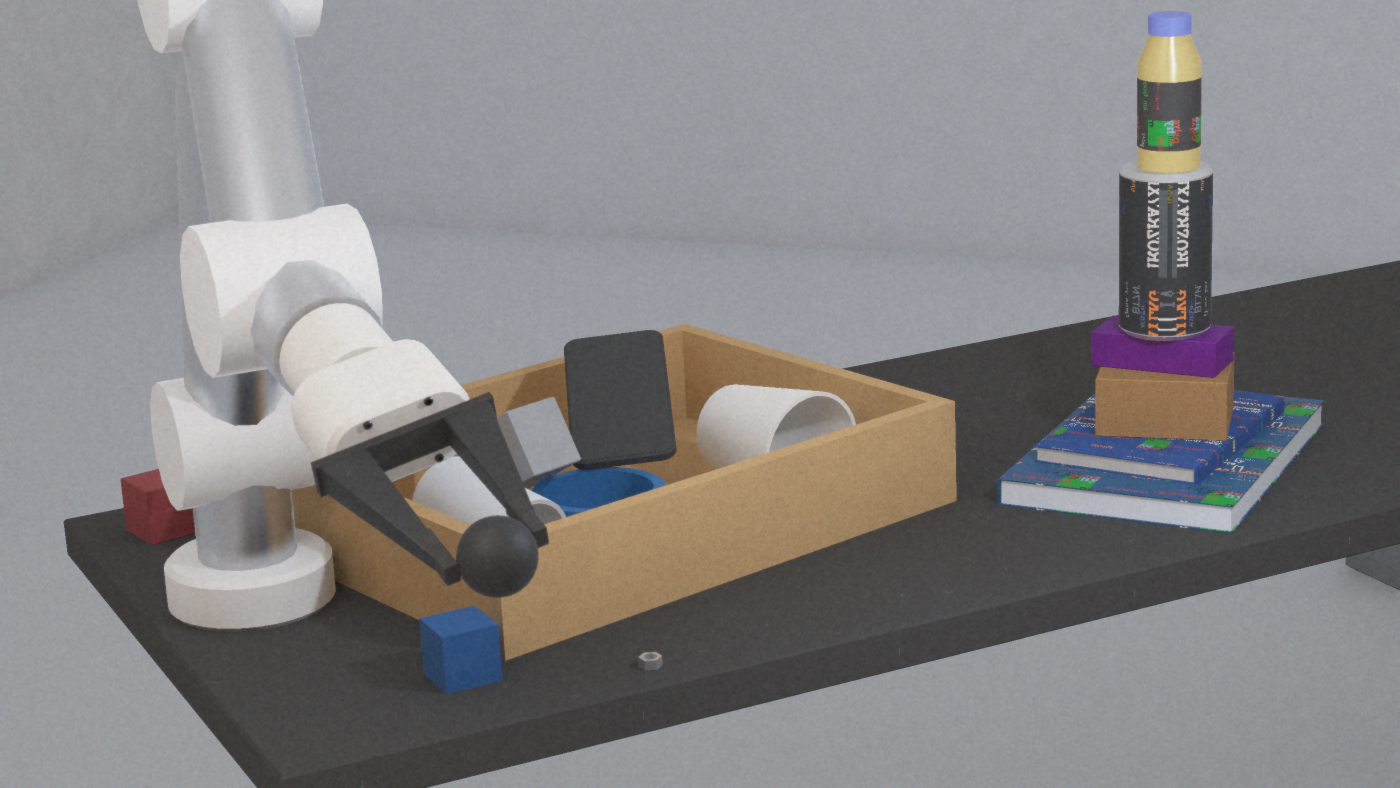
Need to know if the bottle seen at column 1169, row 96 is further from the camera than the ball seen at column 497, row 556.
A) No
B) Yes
B)
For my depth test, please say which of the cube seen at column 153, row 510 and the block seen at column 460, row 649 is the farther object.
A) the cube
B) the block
A)
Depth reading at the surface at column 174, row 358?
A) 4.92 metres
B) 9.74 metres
A)
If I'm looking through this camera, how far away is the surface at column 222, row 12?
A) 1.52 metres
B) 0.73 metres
A)
